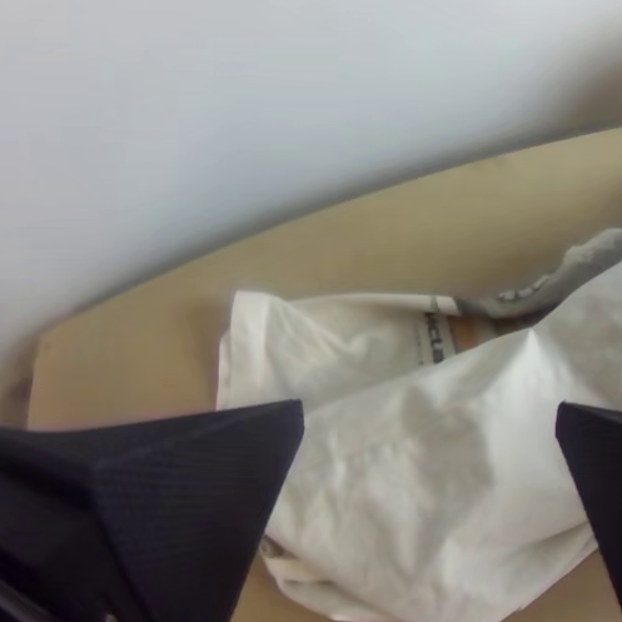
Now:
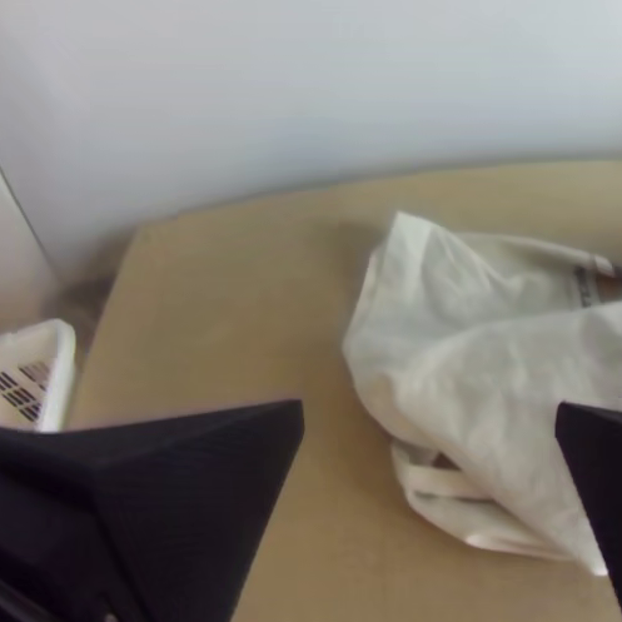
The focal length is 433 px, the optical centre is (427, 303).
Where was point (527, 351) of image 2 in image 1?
[346, 442]
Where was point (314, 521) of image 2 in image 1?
hidden
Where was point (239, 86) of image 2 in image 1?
[91, 179]
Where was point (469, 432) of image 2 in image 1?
[301, 533]
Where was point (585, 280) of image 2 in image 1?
[435, 324]
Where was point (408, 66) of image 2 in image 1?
[242, 116]
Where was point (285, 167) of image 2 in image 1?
[157, 241]
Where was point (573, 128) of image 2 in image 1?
[435, 130]
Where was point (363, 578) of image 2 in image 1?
out of view
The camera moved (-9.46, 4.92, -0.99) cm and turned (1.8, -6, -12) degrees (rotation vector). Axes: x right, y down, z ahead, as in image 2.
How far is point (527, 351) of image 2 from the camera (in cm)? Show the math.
Same point in image 1: (346, 442)
Lens distortion: too large to triangulate
Depth ≈ 24.2 cm
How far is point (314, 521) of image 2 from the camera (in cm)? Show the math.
Same point in image 1: hidden, so can't triangulate
Depth ≈ 24.3 cm
